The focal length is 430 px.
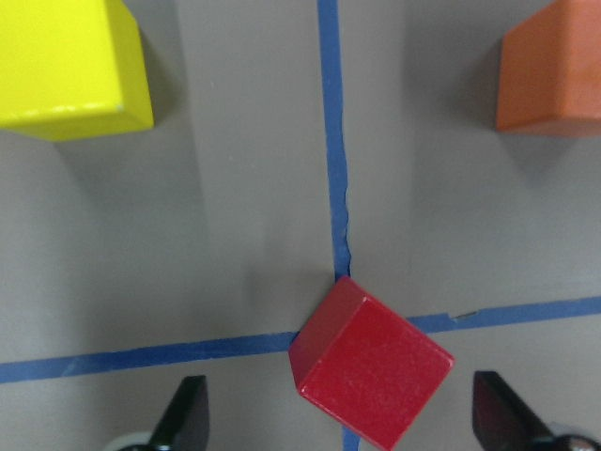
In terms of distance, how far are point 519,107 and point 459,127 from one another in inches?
1.29

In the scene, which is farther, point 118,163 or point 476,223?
point 476,223

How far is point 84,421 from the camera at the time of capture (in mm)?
248

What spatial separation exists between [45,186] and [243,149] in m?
0.110

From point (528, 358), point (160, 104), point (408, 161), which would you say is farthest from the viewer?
point (528, 358)

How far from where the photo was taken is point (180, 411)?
122 mm

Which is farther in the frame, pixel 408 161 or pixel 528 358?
pixel 528 358

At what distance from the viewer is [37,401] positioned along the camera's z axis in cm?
24.4

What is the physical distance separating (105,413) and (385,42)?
0.264 metres

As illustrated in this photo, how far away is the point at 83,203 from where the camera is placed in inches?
9.34

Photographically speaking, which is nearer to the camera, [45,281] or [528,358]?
[45,281]

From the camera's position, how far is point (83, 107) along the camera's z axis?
180mm

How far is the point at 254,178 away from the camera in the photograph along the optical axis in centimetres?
23.9

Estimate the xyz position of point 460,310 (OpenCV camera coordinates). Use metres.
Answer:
(0.095, 0.052, 0.265)

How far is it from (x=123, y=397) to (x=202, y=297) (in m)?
0.074

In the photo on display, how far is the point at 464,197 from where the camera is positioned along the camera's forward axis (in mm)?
257

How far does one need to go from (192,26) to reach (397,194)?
0.474ft

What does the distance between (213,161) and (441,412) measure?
0.207 m

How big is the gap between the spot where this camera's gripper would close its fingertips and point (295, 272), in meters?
0.097

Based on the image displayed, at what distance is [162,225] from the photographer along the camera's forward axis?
240 millimetres

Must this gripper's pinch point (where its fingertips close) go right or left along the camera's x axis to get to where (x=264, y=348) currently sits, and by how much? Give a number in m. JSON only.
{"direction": "left", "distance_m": 0.035}

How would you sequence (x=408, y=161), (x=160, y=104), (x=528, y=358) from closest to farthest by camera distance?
(x=160, y=104) < (x=408, y=161) < (x=528, y=358)

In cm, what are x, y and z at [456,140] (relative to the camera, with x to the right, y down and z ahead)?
(8.9, -4.9, 25.3)

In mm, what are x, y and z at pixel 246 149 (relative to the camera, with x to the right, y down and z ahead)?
(-32, -41, 236)

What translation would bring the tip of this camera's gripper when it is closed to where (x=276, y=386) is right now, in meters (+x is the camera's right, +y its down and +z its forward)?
(-0.029, 0.038, 0.098)

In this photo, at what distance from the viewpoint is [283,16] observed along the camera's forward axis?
0.771 feet

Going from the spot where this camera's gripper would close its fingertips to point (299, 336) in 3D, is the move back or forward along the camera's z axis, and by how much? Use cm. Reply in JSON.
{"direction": "forward", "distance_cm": 9.2}
